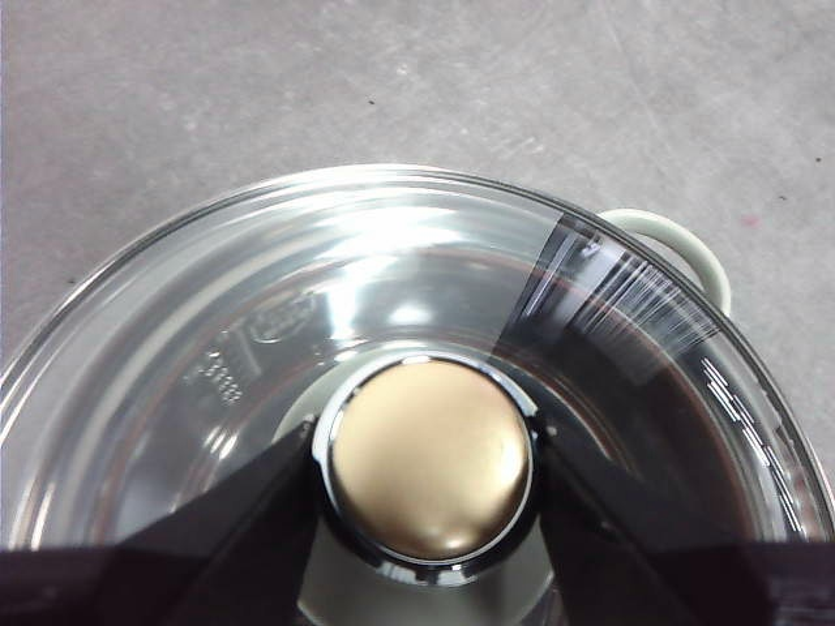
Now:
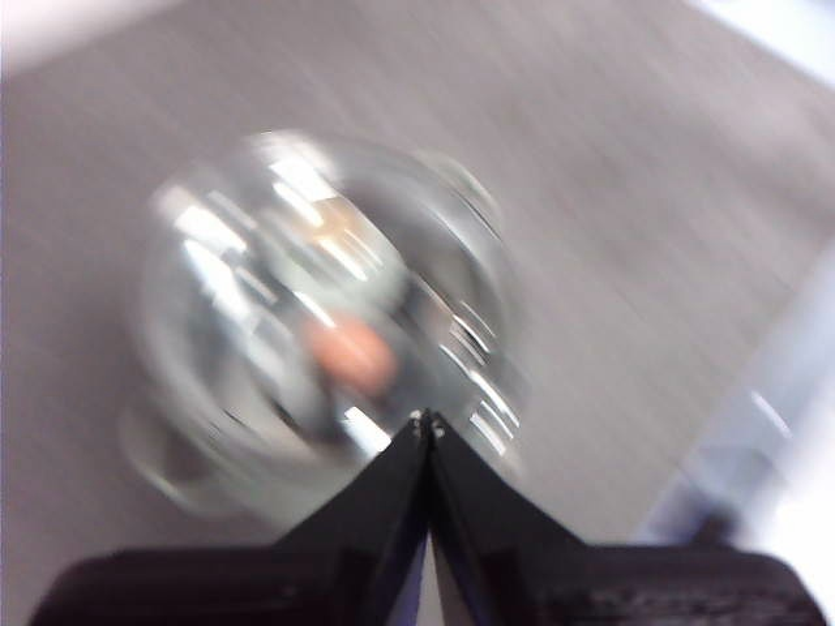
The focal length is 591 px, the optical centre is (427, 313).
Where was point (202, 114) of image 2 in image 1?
[220, 92]
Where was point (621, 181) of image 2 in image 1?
out of view
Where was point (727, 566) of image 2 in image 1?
on the gripper
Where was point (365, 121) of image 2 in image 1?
[460, 104]
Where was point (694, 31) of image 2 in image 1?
out of view
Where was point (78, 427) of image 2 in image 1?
out of view
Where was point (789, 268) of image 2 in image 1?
out of view
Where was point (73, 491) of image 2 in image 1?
out of view
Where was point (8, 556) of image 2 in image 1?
out of view
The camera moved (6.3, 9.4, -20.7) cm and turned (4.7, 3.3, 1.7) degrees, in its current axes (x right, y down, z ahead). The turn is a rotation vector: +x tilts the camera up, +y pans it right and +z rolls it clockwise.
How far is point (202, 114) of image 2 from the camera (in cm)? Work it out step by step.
In image 1: (220, 92)
Lens distortion: small
Corrected for the turn = (220, 92) rotated by (-4.7, -3.3, -1.7) degrees = (181, 148)
Disparity in y = 148 - 114 = 34 px
Pixels from centre = 148 - 313 = -165 px
Depth = (focal length * move down - pixels from centre * move ahead) / disparity = (591 * 9.4 - (-165) * (-20.7)) / 34 = (5555.4 - 3415.5) / 34 = 2139.9 / 34 = 62.9 cm
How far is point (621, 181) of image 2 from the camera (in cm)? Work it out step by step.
In image 1: out of view, so can't triangulate
Estimated depth ≈ 65.8 cm
